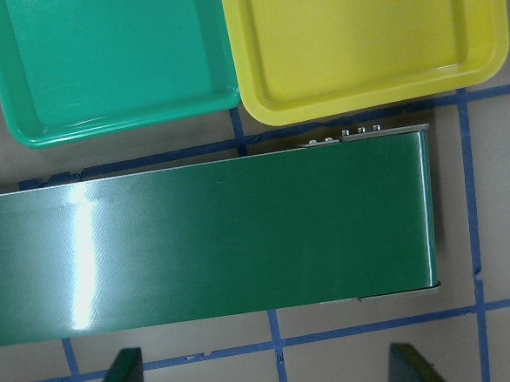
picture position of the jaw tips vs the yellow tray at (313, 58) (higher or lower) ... Lower.
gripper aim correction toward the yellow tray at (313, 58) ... Right: 2.8 in and up: 7.2 in.
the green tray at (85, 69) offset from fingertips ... Left: 6.6 in, up: 6.8 in and forward: 11.2 in.
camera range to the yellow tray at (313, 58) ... 16.5 in.
